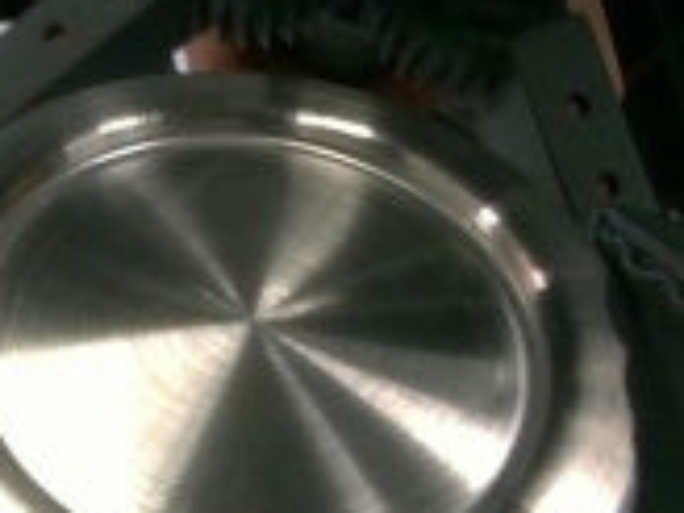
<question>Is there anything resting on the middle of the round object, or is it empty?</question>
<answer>The middle of it is empty.</answer>
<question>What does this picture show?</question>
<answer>It shows a close-up of a round, shiny metal object with a raised rim, with dark parts around it.</answer>
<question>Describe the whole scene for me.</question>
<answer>A round, silvery metal object fills most of the view, with bright streaks of reflected light fanning out from its centre. Dark flat pieces with holes in them sit in the upper corners, and a dark toothed or ridged part is visible along the top. The image is rather blurry and the background is dark.</answer>
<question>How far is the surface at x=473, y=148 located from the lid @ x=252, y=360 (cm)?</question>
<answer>About 3.6 centimetres.</answer>
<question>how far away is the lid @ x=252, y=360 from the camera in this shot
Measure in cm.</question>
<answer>Depth: 8.0 centimetres.</answer>
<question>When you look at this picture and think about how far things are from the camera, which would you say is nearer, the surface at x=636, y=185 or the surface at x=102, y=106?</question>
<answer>The surface at x=102, y=106, by the look of it.</answer>
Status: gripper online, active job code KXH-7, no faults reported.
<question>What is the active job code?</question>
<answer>KXH-7</answer>
